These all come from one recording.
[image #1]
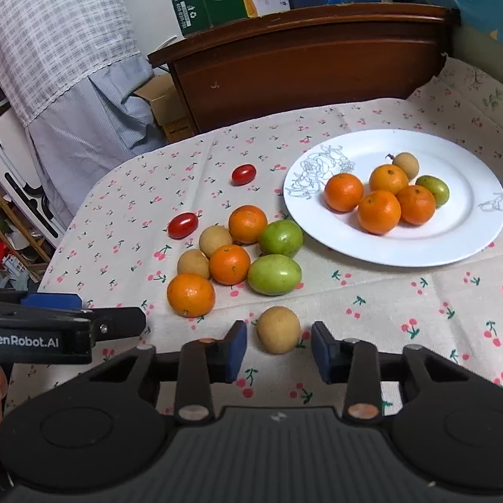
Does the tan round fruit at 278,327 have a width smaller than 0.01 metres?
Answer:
No.
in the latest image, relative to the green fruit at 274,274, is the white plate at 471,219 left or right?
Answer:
Right.
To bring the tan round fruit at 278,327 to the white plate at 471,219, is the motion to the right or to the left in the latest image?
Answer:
Right.
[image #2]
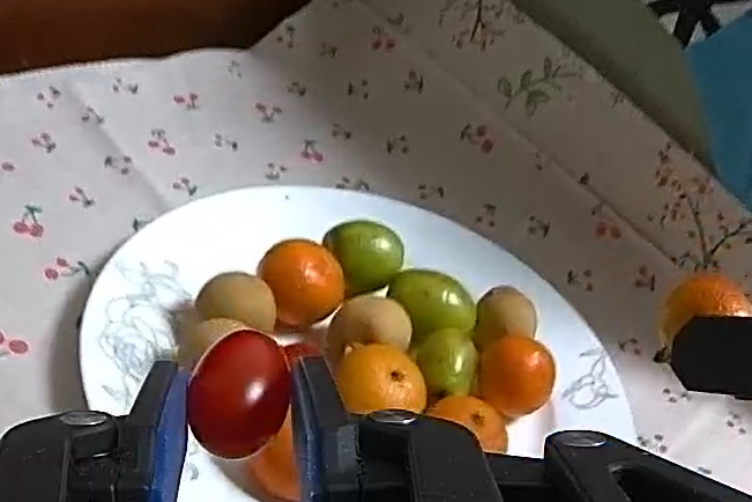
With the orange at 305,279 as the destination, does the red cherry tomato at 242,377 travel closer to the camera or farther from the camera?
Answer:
Farther.
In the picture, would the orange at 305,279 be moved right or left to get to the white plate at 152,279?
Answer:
Left.
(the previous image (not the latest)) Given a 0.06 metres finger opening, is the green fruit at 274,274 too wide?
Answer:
No.
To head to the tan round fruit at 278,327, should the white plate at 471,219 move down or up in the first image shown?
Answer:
Down.
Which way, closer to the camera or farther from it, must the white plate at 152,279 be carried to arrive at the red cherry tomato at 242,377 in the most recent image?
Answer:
Closer.
